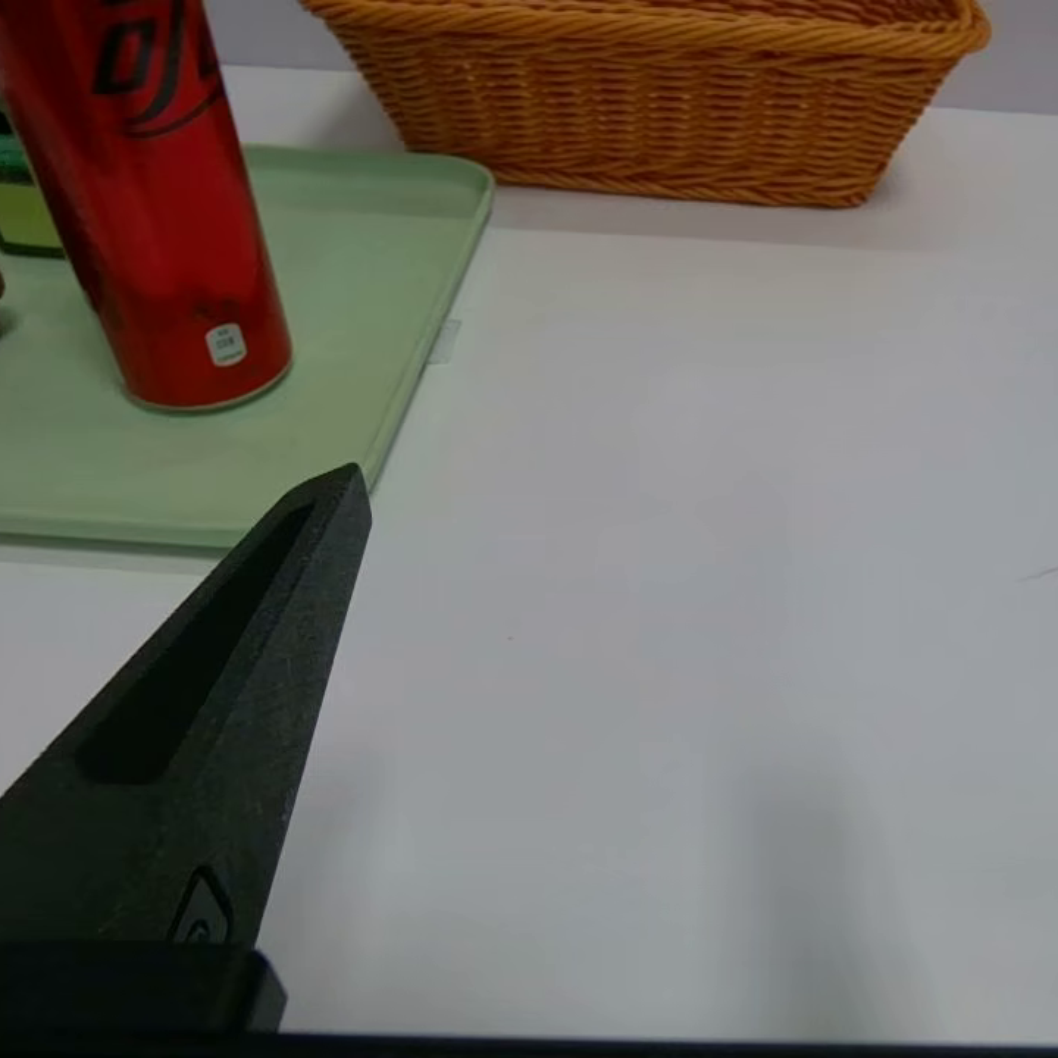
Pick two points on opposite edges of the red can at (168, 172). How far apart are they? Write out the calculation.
True size ≈ 5.5 cm
Edge pixels: (54, 219), (238, 145)
Apparent size = √((238 - 54)² + (219 - 145)²) = 198 px
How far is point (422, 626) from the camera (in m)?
0.249
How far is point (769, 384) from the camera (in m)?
0.340
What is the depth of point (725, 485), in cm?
29.7
